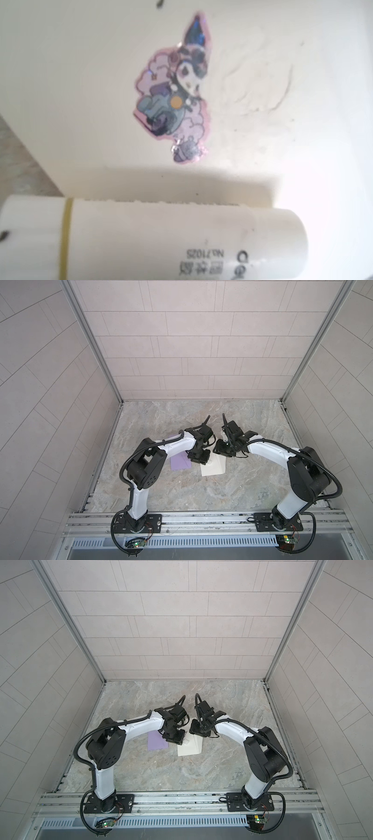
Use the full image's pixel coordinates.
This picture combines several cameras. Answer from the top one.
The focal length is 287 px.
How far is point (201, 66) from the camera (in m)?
0.09
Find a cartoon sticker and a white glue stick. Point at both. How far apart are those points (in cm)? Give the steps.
Cartoon sticker: pixel (178, 90), depth ≈ 8.8 cm
White glue stick: pixel (143, 251), depth ≈ 7.7 cm
Difference across the image ≈ 4.4 cm
Depth difference = 8.8 - 7.7 = 1.1 cm
Total distance = √(difference across the image² + depth difference²) = √(4.4² + 1.1²) = 4.5 cm
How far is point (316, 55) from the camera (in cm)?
9.5
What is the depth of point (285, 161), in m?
0.11
